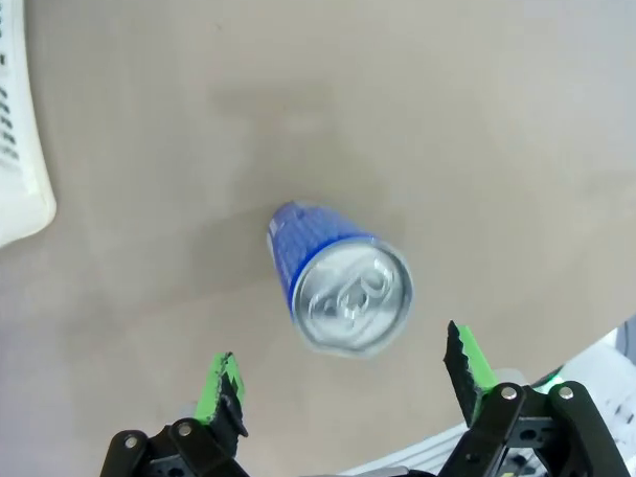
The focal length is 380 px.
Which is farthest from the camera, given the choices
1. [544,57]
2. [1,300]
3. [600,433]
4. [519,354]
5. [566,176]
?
[519,354]

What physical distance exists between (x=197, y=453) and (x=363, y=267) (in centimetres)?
9.5

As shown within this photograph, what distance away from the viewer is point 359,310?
0.158m

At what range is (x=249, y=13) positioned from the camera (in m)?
0.234

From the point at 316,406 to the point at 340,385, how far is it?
3.0cm

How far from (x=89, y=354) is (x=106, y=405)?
5.5cm

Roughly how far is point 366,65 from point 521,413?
0.247 meters

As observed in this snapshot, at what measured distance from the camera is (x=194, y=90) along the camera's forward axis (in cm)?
24.0

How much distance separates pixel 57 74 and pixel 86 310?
0.184m

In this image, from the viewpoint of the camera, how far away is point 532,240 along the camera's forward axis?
327mm

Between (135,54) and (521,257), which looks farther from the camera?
(521,257)

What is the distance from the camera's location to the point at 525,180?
1.016 ft

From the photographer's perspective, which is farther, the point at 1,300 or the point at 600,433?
the point at 1,300

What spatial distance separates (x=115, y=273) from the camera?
0.259 m

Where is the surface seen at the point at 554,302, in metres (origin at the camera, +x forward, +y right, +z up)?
(0.355, 0.259, -0.070)

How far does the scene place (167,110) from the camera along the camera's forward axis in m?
0.240

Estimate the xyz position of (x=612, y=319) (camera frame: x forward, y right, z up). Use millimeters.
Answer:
(393, 397, -109)

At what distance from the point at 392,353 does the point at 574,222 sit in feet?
0.777

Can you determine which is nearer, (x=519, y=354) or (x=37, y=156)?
(x=37, y=156)

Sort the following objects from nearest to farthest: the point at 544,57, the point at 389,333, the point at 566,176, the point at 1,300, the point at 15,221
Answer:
1. the point at 389,333
2. the point at 15,221
3. the point at 1,300
4. the point at 544,57
5. the point at 566,176

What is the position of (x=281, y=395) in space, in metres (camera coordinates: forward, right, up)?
(0.312, -0.032, -0.138)

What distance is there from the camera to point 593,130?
0.315 meters

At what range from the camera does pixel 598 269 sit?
1.187ft
